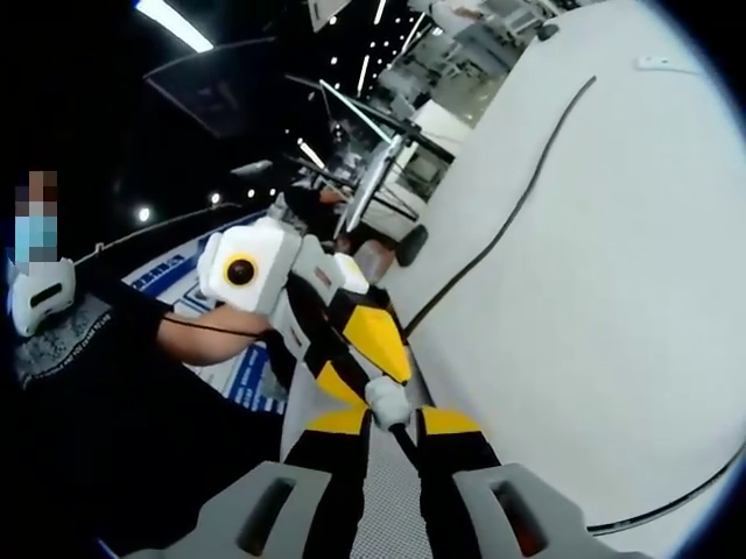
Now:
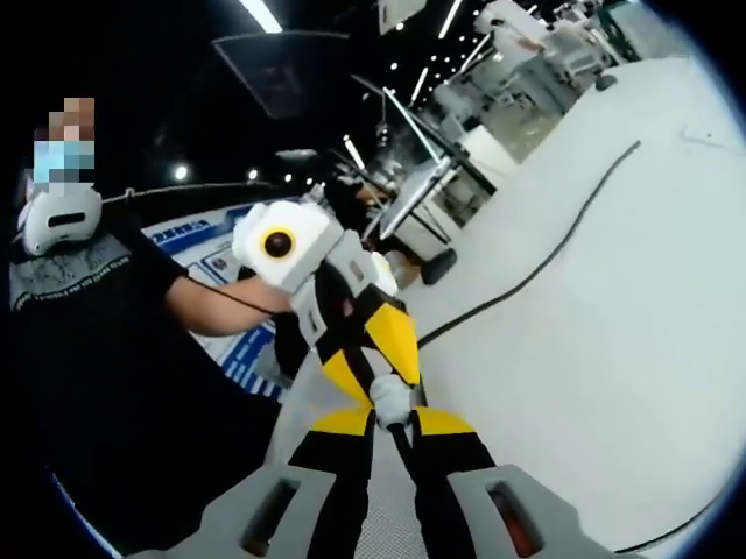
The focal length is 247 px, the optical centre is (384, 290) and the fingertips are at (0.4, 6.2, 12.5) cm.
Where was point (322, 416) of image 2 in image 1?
[316, 417]
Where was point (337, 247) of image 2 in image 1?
[299, 258]
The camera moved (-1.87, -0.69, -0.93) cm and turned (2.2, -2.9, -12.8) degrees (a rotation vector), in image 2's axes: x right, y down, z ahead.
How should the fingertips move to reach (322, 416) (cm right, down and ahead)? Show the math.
In image 1: (316, 417)
Lens distortion: too large to triangulate
Depth by eye ≈ 27.9 cm
Right of the camera ≈ -7.9 cm
Down from the camera ≈ 16.1 cm
Offset = (right, down, depth) − fingertips = (-7.9, 16.1, 27.9) − (0.4, 6.2, 12.5) = (-8.3, 9.9, 15.4) cm
Would closing now pinch that exact spot? no
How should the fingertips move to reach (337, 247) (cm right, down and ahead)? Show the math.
In image 1: (299, 258)
Lens distortion: too large to triangulate
Depth by eye ≈ 19.4 cm
Right of the camera = (x − centre x) × depth / focal length = (337 − 384) × 19.4 / 247 = -3.7 cm
Down from the camera = (y − centre y) × depth / focal length = (247 − 290) × 19.4 / 247 = -3.4 cm
Offset = (right, down, depth) − fingertips = (-3.7, -3.4, 19.4) − (0.4, 6.2, 12.5) = (-4.1, -9.6, 6.9) cm
Would closing now pinch that exact spot? no
